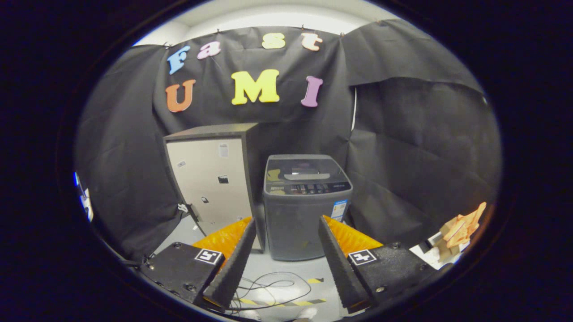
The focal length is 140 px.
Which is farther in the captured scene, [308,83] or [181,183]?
[308,83]

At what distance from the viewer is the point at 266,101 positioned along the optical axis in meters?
0.720

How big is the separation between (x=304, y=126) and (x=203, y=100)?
639mm

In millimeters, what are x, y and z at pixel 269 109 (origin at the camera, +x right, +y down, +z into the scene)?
(-118, -337, 745)

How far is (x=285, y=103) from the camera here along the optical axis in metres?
0.748

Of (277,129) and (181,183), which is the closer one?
(181,183)

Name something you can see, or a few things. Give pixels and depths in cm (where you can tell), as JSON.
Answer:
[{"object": "loose thin black cable", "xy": [310, 289]}, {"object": "tall cabinet", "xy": [212, 183], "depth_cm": 34.9}, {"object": "washing machine", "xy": [304, 206], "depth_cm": 34.0}]

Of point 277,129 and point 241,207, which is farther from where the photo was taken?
point 277,129

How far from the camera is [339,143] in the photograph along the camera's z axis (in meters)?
0.855

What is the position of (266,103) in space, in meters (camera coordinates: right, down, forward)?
(-0.136, -0.379, 0.729)

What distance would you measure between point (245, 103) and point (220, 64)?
369 mm

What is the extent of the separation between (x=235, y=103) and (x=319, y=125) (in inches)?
20.03

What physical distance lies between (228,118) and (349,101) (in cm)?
72.7

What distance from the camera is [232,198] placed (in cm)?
36.5

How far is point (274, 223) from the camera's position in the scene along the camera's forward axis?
0.361 m

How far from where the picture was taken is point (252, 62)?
618mm

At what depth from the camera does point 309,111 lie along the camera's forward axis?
0.780 metres

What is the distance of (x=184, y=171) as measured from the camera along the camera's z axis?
0.323 m
